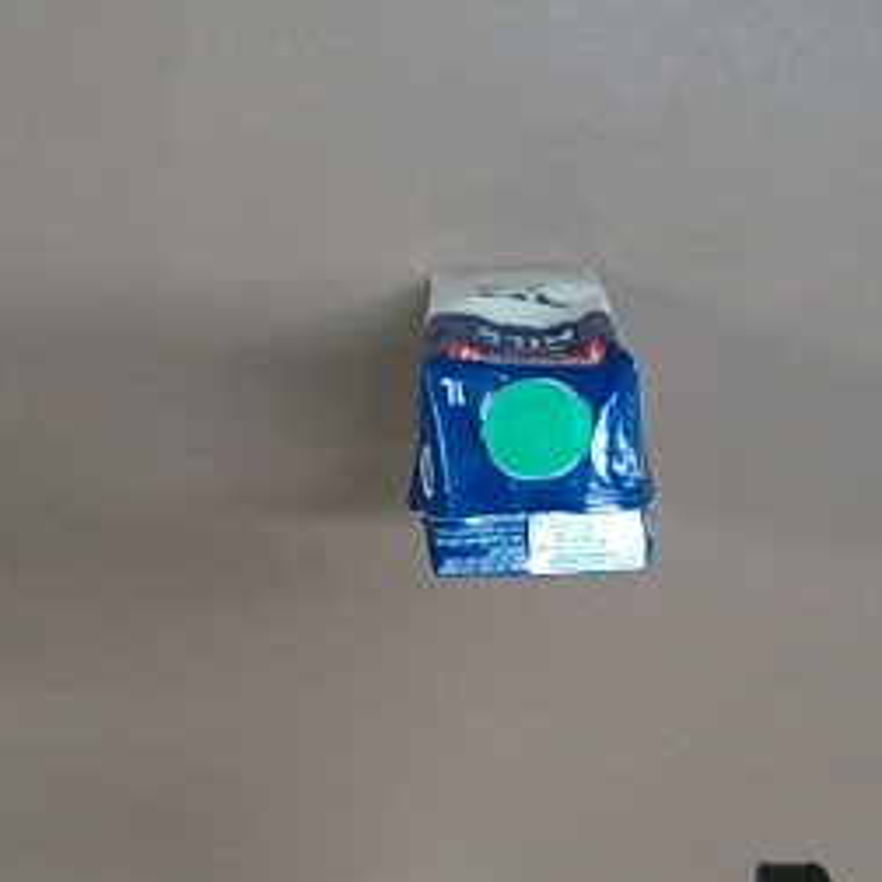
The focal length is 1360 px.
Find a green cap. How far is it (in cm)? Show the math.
Location: (533, 418)
Opposite edges: (484, 437), (594, 421)
Apparent size = sqrt((594 - 484)^2 + (437 - 421)^2) = 111 px
True size: about 3.8 cm
Depth = focal length * true size / apparent size = 1360 * 3.8 / 111 = 46.6 cm
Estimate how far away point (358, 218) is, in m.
0.618
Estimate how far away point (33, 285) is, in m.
0.622
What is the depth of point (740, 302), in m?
0.625
